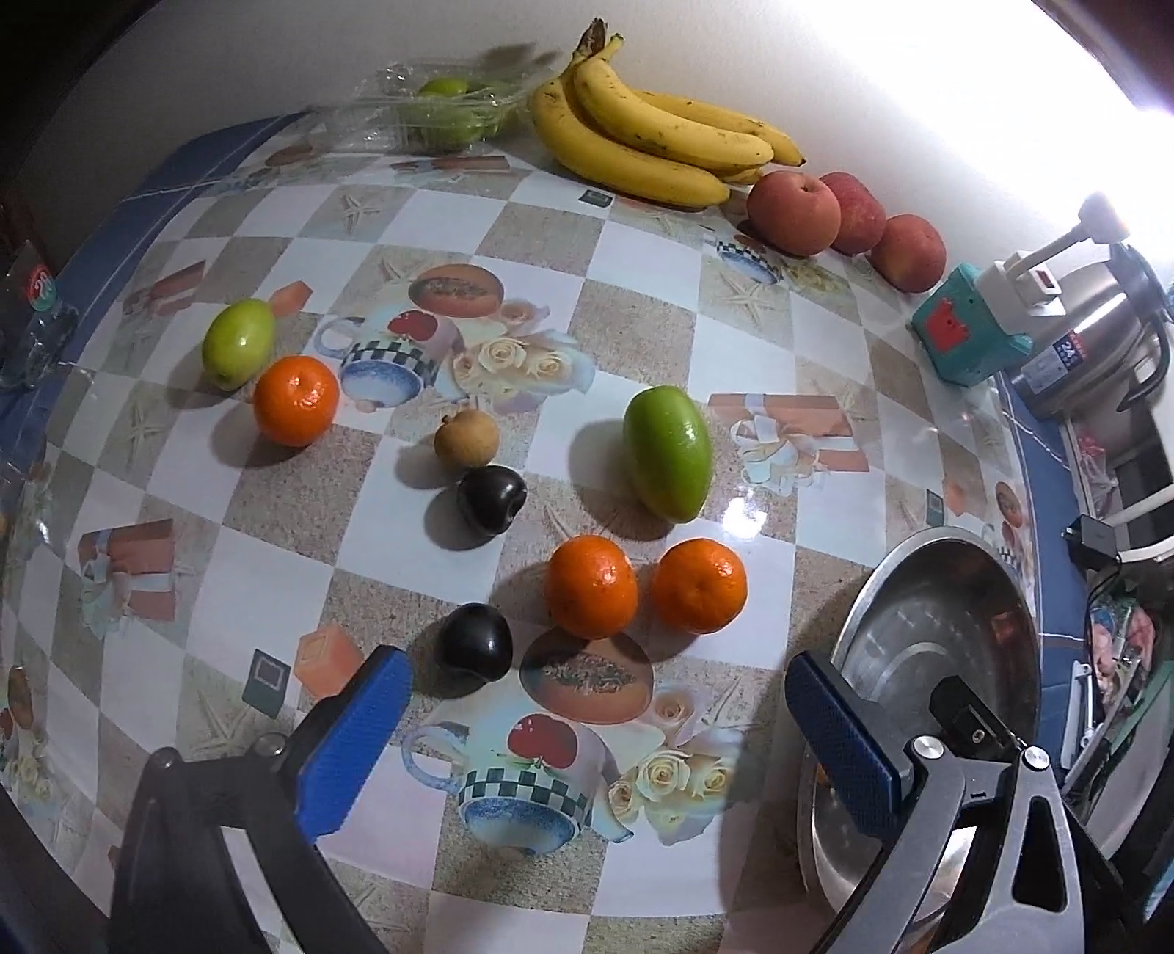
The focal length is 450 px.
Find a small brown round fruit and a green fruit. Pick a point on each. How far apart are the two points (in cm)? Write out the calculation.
Small brown round fruit: at (467, 439), depth ≈ 16.8 cm
Green fruit: at (666, 435), depth ≈ 17.1 cm
Difference in the image plane ≈ 7.7 cm
Depth difference = 17.1 - 16.8 = 0.3 cm
Distance = √(difference in the image plane² + depth difference²) = √(7.7² + 0.3²) = 7.7 cm
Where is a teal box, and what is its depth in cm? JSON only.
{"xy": [955, 326], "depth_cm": 25.3}
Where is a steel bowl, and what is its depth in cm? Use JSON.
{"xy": [939, 610], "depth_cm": 21.3}
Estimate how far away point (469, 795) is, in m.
0.145
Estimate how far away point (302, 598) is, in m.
0.155
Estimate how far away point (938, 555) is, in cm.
19.7
